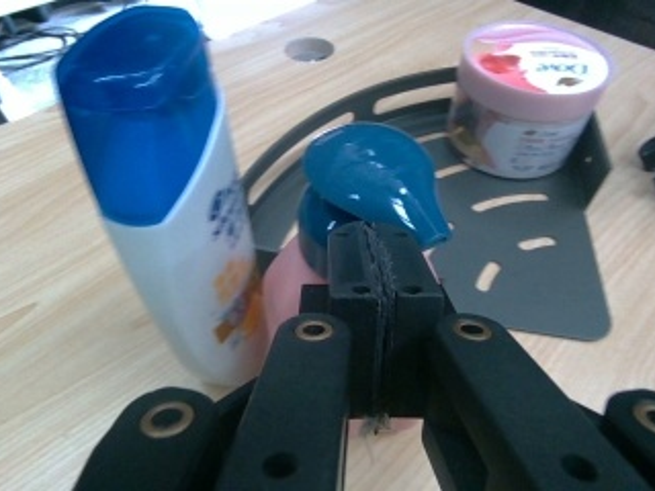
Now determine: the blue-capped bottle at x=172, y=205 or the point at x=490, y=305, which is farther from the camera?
the point at x=490, y=305
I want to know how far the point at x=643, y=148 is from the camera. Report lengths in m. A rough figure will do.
0.32 m
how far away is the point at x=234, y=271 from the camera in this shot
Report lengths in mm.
168 mm
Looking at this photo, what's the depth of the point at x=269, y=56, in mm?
437 mm
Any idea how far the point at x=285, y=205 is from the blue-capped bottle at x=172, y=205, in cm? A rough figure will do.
18 cm
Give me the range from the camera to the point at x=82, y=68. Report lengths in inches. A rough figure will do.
4 in
